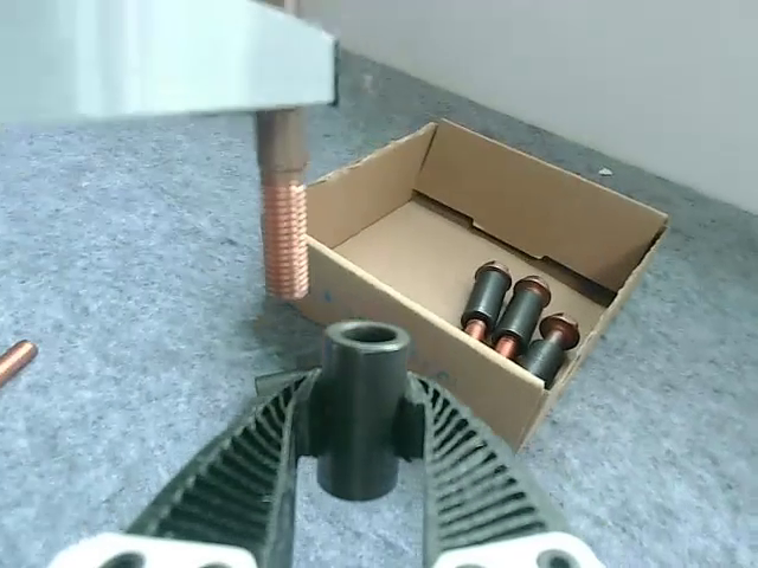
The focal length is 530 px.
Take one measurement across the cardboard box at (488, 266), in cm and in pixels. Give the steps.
Actual size ≈ 15.8 cm
Edges: (337, 171), (599, 337)
Size in the image = √((599 − 337)² + (337 − 171)²) = 310 px
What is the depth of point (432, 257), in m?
0.321
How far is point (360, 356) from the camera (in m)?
0.108
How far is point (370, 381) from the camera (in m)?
0.110
